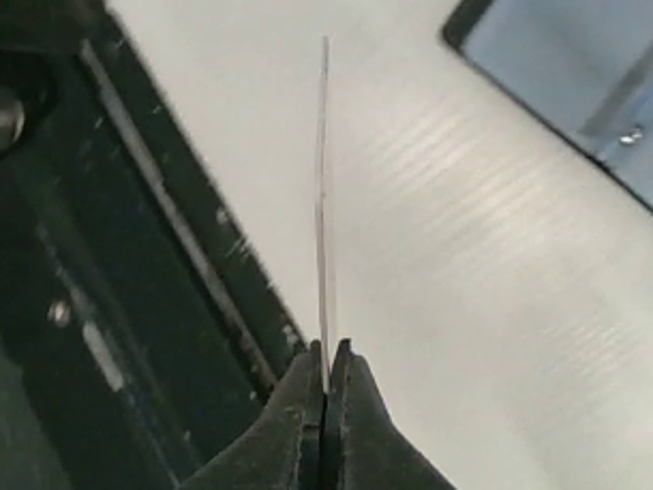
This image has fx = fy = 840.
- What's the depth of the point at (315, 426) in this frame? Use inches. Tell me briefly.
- The distance from the camera to the point at (315, 426) is 4.1 in.
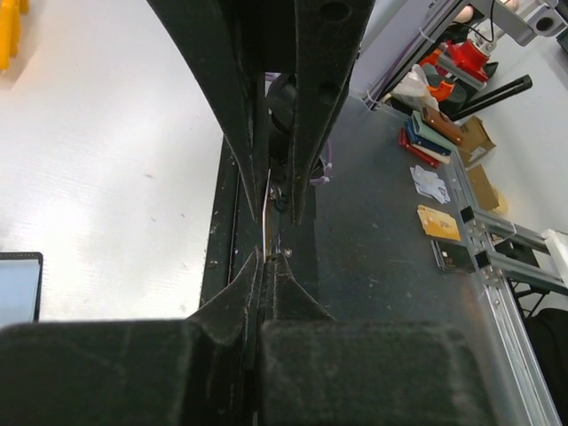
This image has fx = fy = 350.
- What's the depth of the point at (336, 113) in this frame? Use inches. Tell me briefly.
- The distance from the camera to the point at (336, 113) is 5.3 in.
